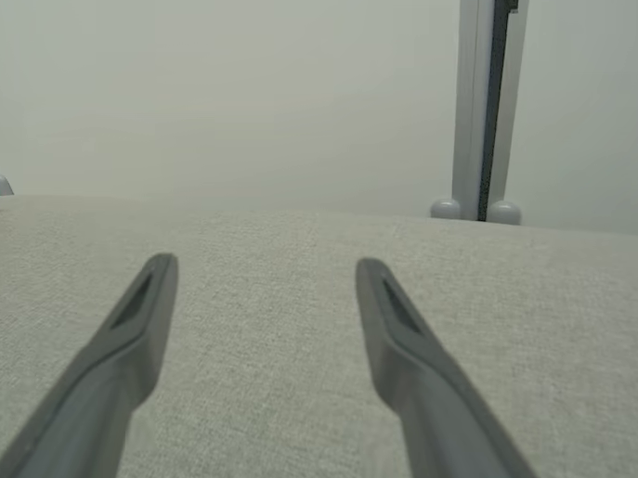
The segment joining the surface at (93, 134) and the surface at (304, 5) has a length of 47.5 cm.
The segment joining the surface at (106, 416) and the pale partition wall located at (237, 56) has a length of 64.4 cm.
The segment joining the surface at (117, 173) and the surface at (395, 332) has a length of 86.4 cm.
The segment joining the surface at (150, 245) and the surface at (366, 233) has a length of 16.9 cm.
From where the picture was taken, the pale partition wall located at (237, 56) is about 63.6 cm away.
